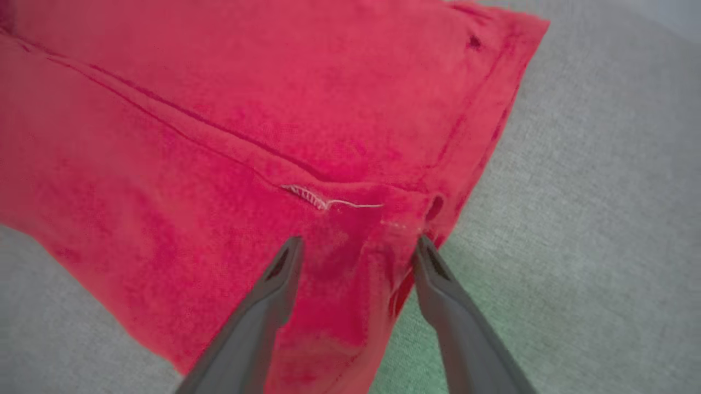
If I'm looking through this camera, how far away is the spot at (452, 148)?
approx. 5.2 inches
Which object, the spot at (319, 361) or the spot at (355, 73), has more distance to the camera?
the spot at (355, 73)
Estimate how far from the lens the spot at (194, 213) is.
approx. 5.2 inches
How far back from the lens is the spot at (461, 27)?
approx. 5.7 inches
